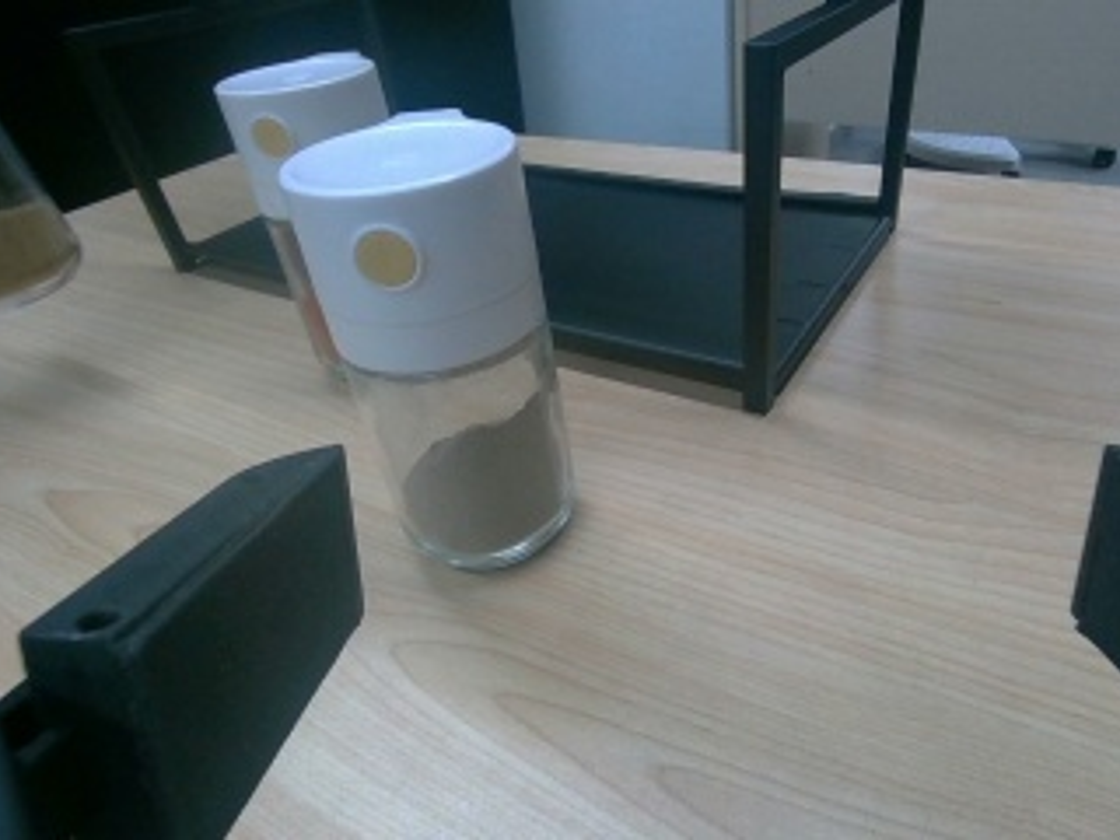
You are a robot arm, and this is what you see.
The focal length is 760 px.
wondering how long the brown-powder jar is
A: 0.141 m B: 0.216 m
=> A
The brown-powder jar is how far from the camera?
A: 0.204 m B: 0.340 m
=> A
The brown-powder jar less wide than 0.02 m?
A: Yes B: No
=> B
